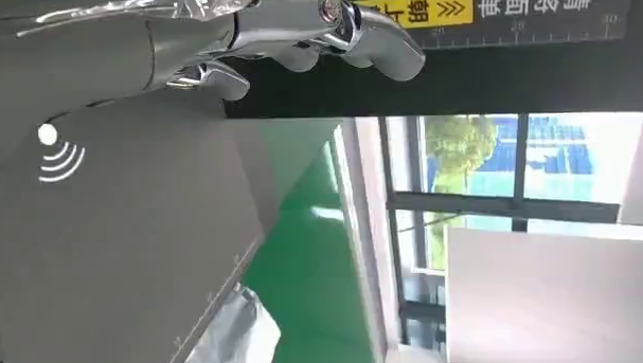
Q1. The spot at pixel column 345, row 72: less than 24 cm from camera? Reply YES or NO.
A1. NO

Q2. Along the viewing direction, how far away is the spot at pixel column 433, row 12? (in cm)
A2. 27.8 cm, roughly.

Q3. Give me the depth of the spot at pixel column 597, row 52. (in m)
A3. It's roughly 0.255 m from the lens.

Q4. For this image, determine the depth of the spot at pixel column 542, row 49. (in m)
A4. Maybe 0.265 m.

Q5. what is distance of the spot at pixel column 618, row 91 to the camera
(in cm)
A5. Maybe 26.0 cm.

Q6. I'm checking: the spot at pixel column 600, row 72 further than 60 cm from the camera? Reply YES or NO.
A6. NO

